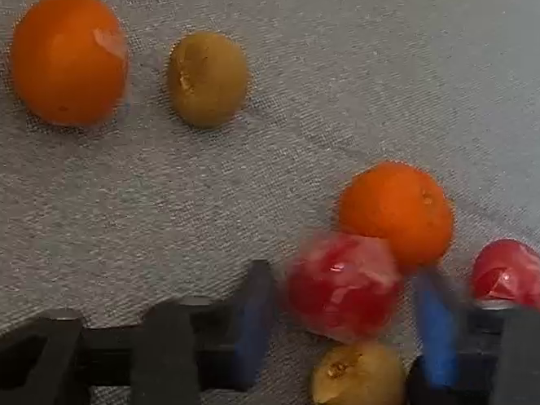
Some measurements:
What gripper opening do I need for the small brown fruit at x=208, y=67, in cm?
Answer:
2.5
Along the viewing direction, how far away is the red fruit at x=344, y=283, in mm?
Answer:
150
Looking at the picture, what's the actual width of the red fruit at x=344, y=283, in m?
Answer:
0.030
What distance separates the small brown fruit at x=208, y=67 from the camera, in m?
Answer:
0.178
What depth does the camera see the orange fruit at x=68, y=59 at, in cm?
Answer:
14.7
